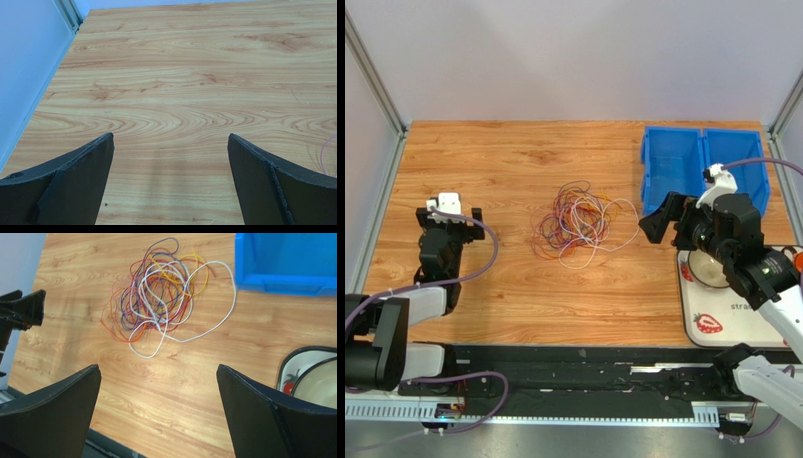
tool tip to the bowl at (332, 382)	24.6 cm
